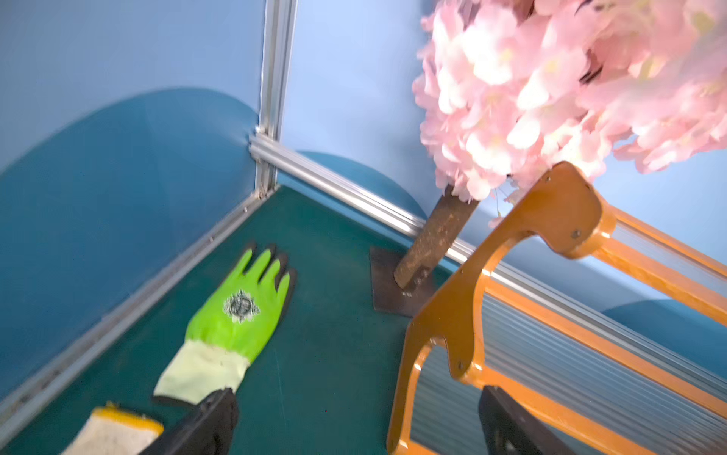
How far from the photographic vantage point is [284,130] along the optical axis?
0.480 metres

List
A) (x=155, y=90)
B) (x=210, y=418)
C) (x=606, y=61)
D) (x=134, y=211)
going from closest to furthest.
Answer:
(x=210, y=418), (x=606, y=61), (x=155, y=90), (x=134, y=211)

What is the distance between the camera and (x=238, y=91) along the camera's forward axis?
1.255 feet

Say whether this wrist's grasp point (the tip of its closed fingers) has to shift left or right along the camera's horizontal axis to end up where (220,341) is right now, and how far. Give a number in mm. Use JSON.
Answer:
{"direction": "left", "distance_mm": 162}

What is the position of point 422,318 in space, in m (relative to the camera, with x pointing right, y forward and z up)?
(0.089, 0.367, -0.105)

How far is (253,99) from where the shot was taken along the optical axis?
1.376 ft

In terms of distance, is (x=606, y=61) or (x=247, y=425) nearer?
(x=606, y=61)

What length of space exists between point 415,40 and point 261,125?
28.5 centimetres

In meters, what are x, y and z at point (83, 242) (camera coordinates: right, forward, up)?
(-0.272, 0.250, -0.002)

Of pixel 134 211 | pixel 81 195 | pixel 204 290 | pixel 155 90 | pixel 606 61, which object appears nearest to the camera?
pixel 606 61

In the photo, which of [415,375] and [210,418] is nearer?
[210,418]

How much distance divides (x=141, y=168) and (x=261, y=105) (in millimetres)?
225

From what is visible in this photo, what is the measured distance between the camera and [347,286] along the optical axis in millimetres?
421

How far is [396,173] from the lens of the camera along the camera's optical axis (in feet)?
1.533

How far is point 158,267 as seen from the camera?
343 millimetres

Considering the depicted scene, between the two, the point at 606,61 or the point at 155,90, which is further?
the point at 155,90

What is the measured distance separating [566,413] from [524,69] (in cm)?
27.7

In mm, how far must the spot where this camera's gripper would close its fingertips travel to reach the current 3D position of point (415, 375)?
262

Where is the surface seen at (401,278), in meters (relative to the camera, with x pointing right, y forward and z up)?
(0.073, 0.444, -0.063)

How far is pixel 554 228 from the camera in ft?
0.647

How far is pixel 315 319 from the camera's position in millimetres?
366

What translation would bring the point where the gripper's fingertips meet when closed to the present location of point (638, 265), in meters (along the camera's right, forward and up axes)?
(0.189, 0.077, 0.035)

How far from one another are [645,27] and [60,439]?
1.800 ft

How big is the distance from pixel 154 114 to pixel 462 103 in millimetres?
318

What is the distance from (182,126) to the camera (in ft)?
1.026

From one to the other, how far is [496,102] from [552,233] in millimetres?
117

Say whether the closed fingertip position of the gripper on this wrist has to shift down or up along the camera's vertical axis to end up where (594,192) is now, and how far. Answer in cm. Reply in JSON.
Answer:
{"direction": "up", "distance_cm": 8.2}
